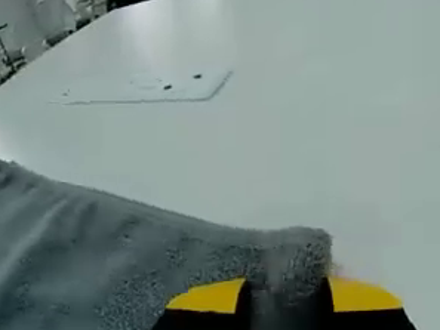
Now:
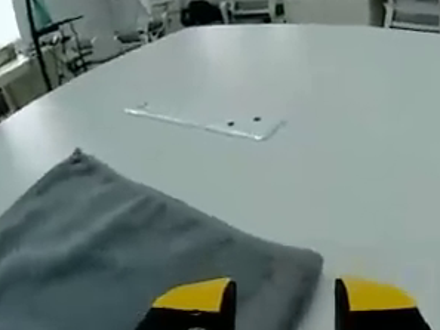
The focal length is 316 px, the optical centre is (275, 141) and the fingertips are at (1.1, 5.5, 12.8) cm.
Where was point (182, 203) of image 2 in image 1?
[117, 197]
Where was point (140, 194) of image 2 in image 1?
[64, 197]
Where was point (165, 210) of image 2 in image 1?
[95, 212]
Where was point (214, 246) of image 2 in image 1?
[163, 251]
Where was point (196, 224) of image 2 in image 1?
[136, 223]
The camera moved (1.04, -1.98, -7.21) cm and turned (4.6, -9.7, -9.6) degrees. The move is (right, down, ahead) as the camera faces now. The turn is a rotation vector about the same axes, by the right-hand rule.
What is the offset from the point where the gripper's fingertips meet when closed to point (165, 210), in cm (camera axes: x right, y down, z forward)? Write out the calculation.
Match in image 1: (95, 212)
Lens distortion: too large to triangulate
Estimated depth: about 27.6 cm
Right of the camera: about -10.2 cm
Down from the camera: about 6.5 cm
From the fingertips = (right, down, depth) - fingertips = (-10.2, 6.5, 27.6) - (1.1, 5.5, 12.8) = (-11.3, 1.0, 14.8) cm
Would closing now pinch that exact spot? no
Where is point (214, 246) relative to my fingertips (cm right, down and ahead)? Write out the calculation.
Match in image 1: (163, 251)
Lens distortion: too large to triangulate
Estimated depth: about 23.7 cm
Right of the camera: about -4.9 cm
Down from the camera: about 8.4 cm
From the fingertips = (right, down, depth) - fingertips = (-4.9, 8.4, 23.7) - (1.1, 5.5, 12.8) = (-6.0, 2.9, 10.9) cm
Would closing now pinch that exact spot? no
